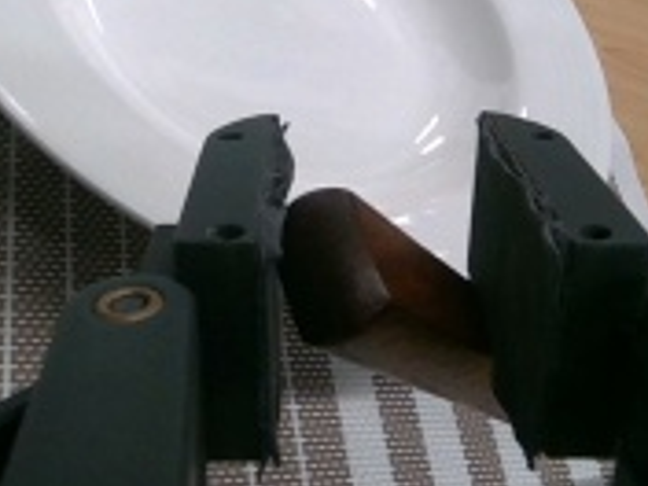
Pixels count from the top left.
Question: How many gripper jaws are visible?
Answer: There are two gripper jaws visible.

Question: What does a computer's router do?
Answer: A router passes data between networks, such as a home network and the internet.

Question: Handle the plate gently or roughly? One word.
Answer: Gently

Question: I'd like the distance from the camera to pixel (123, 112). No need to be exact.
Answer: 17cm.

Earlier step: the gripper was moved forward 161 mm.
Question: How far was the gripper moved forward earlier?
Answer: The gripper was moved forward 161 mm.

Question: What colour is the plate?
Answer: Shiny white

Question: How do the brown wooden handle at (377, 296) and pixel (355, 108) compare, which is closer to the camera?
Answer: The brown wooden handle at (377, 296).

Question: When you look at this picture and think about how far things are from the camera, which would you say is nearer, pixel (329, 20) or pixel (417, 336)?
Answer: Pixel (417, 336).

